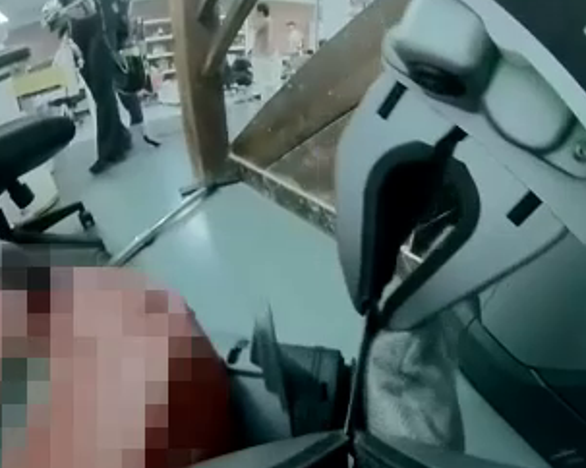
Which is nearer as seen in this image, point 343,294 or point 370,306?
point 370,306

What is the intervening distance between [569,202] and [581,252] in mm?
340

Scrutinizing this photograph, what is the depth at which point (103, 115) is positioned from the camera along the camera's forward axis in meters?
1.783

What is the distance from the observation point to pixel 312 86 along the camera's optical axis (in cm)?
82.6

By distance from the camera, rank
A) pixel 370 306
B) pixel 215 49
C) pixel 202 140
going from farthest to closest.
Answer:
pixel 202 140 → pixel 215 49 → pixel 370 306

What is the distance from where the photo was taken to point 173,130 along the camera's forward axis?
8.221 feet

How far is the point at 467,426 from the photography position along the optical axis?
40.7cm

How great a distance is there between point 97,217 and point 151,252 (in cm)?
47.8

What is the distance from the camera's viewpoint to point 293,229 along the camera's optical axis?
1.025 meters

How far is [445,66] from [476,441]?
596mm

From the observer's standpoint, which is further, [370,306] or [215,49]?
[215,49]

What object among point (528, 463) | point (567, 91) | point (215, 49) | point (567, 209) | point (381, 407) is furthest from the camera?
point (215, 49)

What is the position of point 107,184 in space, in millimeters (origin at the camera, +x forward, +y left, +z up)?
(1536, 1011, 294)

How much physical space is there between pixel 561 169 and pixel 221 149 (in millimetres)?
1422

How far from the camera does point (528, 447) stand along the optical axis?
34.0 centimetres

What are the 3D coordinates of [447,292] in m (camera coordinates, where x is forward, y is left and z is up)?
(0.112, -0.066, -0.024)

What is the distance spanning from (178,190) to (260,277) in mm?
773

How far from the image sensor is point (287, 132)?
1004mm

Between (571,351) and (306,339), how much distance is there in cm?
51.1

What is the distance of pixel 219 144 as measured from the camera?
53.72 inches

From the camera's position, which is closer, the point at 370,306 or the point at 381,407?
the point at 381,407

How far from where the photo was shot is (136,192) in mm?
1397

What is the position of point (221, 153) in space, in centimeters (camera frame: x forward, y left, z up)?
(138.8, 33.4, 37.6)
